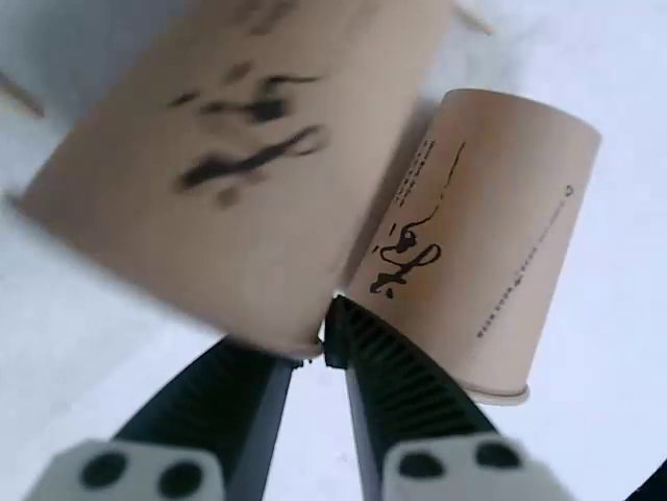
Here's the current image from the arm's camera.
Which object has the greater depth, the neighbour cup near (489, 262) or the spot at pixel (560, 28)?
The spot at pixel (560, 28)

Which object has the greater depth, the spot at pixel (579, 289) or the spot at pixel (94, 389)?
The spot at pixel (579, 289)

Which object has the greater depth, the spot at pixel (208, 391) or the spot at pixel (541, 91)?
The spot at pixel (541, 91)

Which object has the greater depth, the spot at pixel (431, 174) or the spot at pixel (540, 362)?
The spot at pixel (540, 362)

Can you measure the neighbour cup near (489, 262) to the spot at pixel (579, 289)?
Roughly 16.3cm

